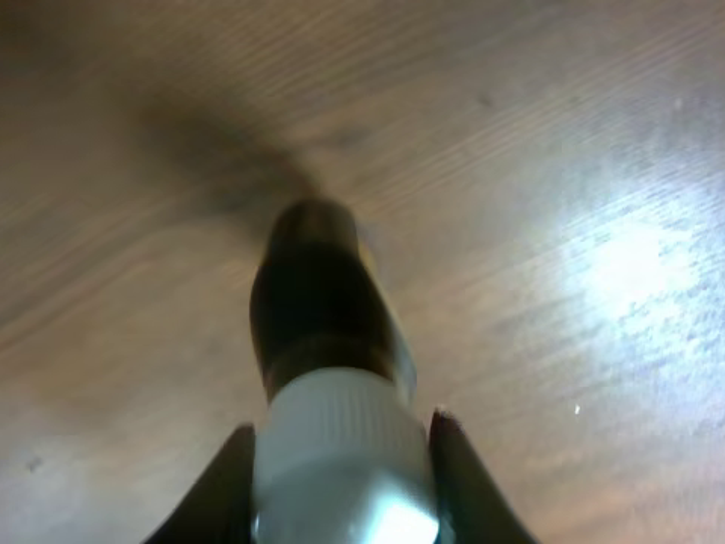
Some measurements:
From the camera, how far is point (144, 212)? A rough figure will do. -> 8 in
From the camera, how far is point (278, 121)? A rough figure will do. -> 7 in
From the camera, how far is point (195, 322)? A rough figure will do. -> 8 in
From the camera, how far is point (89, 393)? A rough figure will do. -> 9 in
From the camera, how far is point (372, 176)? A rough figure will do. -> 7 in
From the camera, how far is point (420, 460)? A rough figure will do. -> 3 in
